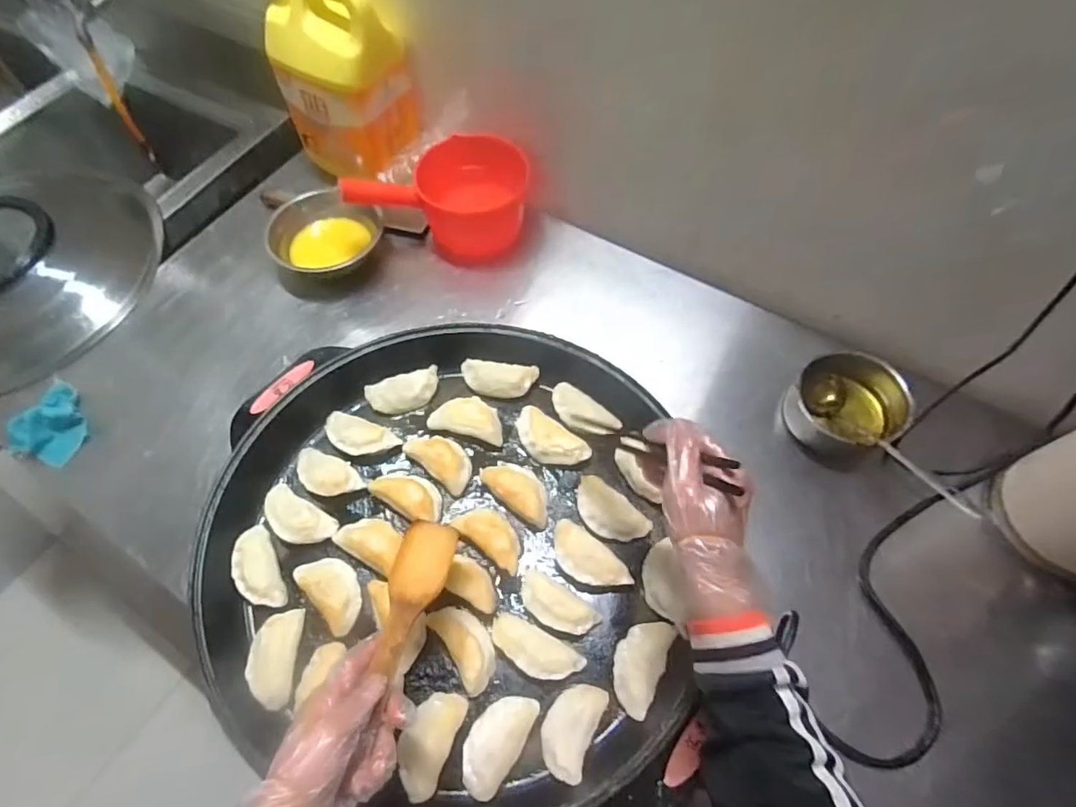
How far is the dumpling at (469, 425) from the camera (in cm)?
66.6
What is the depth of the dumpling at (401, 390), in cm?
69.1
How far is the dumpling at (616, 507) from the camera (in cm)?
60.4
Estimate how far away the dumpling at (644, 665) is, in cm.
53.9
